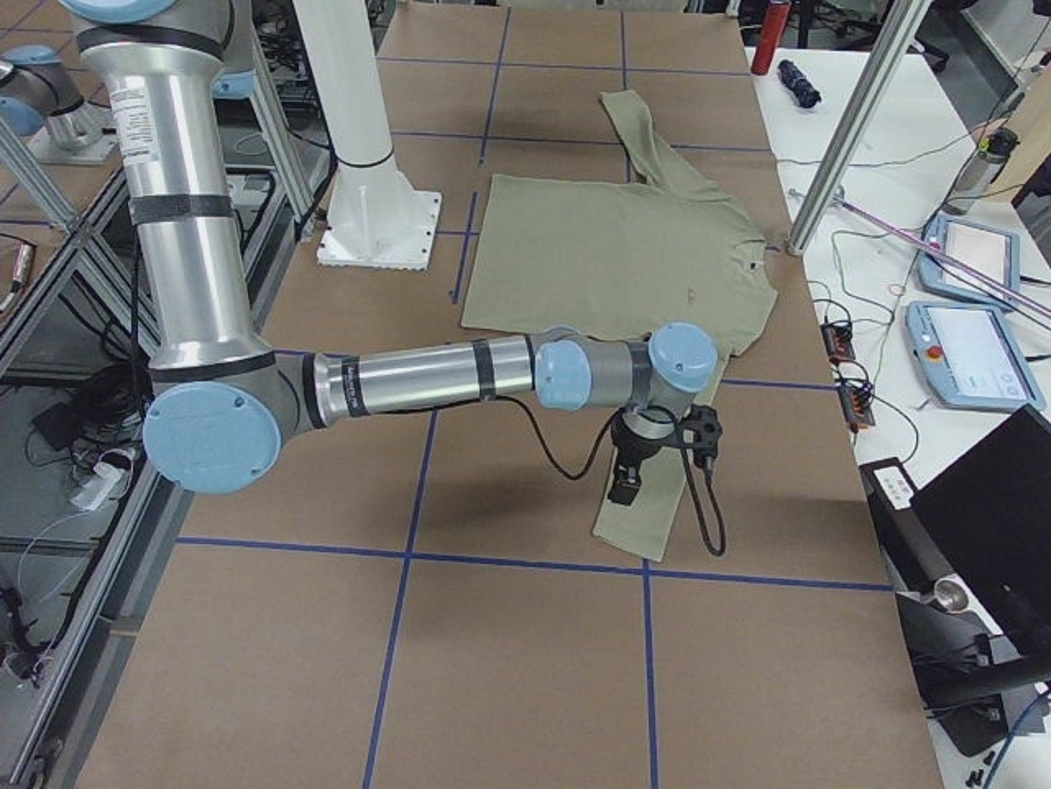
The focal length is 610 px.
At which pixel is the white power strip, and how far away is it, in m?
(91, 495), 1.841 m
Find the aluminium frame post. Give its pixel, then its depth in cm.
(797, 234), 138.3 cm
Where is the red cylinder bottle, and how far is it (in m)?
(772, 27), 1.979 m
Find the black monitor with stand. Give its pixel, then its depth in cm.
(968, 558), 92.6 cm
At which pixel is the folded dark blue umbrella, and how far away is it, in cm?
(805, 92), 197.0 cm
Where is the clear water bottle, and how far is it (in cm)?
(991, 155), 155.2 cm
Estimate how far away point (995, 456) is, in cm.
83.6
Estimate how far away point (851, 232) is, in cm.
164.4
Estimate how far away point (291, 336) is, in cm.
129.5
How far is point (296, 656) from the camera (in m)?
0.932
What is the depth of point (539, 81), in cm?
188.8
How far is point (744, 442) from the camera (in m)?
1.149
